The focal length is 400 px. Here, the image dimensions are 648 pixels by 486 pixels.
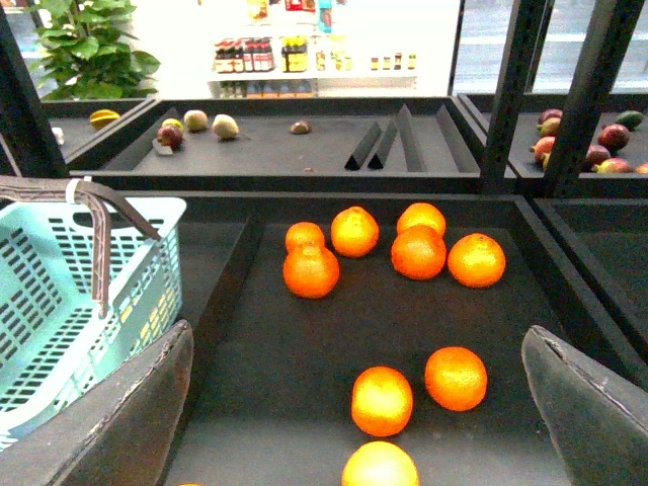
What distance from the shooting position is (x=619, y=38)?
0.677 metres

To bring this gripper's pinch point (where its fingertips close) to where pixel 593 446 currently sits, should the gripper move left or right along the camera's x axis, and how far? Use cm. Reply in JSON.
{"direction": "right", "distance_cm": 4.4}

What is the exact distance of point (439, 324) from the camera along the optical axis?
0.655 metres

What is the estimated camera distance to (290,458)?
484 mm

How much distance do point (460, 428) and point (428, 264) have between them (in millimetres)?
287

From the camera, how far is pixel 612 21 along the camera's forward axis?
661 millimetres

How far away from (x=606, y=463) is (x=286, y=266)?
25.53 inches

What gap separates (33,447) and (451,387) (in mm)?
502

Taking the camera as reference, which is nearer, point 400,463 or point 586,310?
point 400,463

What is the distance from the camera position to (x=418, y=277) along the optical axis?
729 mm

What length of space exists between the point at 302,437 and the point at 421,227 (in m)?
0.418

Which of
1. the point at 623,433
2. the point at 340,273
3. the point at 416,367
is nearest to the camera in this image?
the point at 623,433

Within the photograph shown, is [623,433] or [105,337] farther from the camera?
[105,337]

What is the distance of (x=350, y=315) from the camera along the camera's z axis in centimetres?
68.3

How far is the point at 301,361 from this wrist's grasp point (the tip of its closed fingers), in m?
0.531

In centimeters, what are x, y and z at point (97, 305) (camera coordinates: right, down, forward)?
(-22.9, 5.8, 40.4)

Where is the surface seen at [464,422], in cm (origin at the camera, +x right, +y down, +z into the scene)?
(17.7, 22.2, 50.8)

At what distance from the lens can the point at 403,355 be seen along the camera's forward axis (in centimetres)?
60.4

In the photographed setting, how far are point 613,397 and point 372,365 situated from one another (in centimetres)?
54.1

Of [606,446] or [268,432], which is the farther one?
[268,432]

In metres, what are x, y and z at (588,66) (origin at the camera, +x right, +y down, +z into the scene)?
(0.473, -0.325, 0.714)

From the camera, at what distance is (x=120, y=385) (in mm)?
74

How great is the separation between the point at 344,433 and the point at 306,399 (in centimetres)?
7.4

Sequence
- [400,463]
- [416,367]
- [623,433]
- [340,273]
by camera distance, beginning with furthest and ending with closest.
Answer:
[340,273], [416,367], [400,463], [623,433]

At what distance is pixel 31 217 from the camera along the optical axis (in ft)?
2.100

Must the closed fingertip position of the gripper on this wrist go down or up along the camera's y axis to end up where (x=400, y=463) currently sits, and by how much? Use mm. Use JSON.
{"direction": "down", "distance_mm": 201}

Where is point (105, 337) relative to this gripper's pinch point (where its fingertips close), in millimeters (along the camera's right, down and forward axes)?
(-236, 71, 317)
